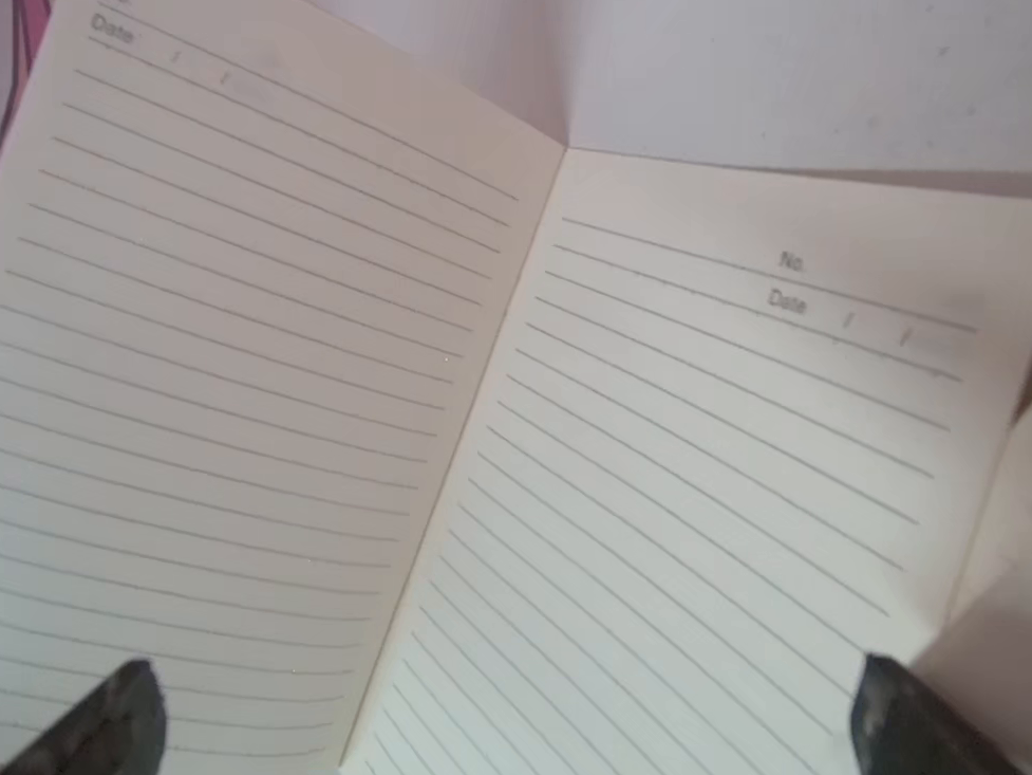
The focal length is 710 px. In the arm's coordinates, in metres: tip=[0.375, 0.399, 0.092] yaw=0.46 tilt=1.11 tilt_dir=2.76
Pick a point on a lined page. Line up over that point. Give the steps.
Lined page: at (260, 219)
Where the gripper would land: (831, 643)
Gap right in the image ≈ -0.109 m
Gap up in the image ≈ 0.094 m
Image right, in the arm's axes = (cos(yaw), sin(yaw)) = (cos(0.46), sin(0.46)) = (0.896, 0.444)
Image up, in the arm's axes = (-sin(yaw), cos(yaw)) = (-0.444, 0.896)
Move = gap right × image right + gap up × image up = -0.109 × (0.896, 0.444) + 0.094 × (-0.444, 0.896) = (-0.139, 0.036) m
New position = tip + move = (0.375, 0.399) + (-0.139, 0.036) = (0.236, 0.435) m
Distance to move = √((-0.139)² + 0.036²) = 0.144 m
Lined up already (within 0.02 m)? 0.144 ≥ 0.02, so no
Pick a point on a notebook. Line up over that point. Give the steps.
Notebook: at (499, 443)
Where the gripper would land: (831, 643)
Gap right in the image ≈ -0.111 m
Gap up in the image ≈ 0.042 m
Image right, in the arm's axes = (cos(yaw), sin(yaw)) = (cos(0.46), sin(0.46)) = (0.896, 0.444)
Image up, in the arm's axes = (-sin(yaw), cos(yaw)) = (-0.444, 0.896)
Move = gap right × image right + gap up × image up = -0.111 × (0.896, 0.444) + 0.042 × (-0.444, 0.896) = (-0.118, -0.012) m
New position = tip + move = (0.375, 0.399) + (-0.118, -0.012) = (0.257, 0.387) m
Distance to move = √((-0.118)² + (-0.012)²) = 0.119 m
Lined up already (within 0.02 m)? 0.119 ≥ 0.02, so no
